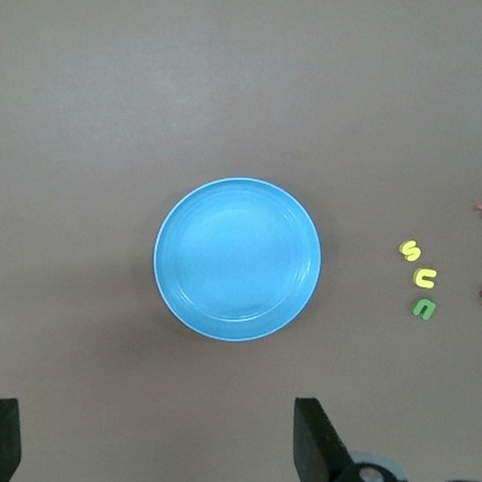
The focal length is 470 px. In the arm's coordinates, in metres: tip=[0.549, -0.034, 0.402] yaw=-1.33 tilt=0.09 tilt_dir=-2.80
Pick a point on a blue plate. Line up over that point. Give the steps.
Blue plate: pixel (238, 244)
Where the gripper would land: (175, 226)
Gap right in the image ≈ 0.075 m
Gap up in the image ≈ -0.025 m
Image right, in the arm's axes = (cos(yaw), sin(yaw)) = (cos(-1.33), sin(-1.33)) = (0.238, -0.971)
Image up, in the arm's axes = (-sin(yaw), cos(yaw)) = (0.971, 0.238)
Move = gap right × image right + gap up × image up = 0.075 × (0.238, -0.971) + (-0.025) × (0.971, 0.238) = (-0.006, -0.079) m
Target = tip + move = (0.549, -0.034) + (-0.006, -0.079) = (0.543, -0.113) m
Distance to move = √((-0.006)² + (-0.079)²) = 0.079 m
Lined up before moving (within 0.02 m)? 0.079 ≥ 0.02, so no
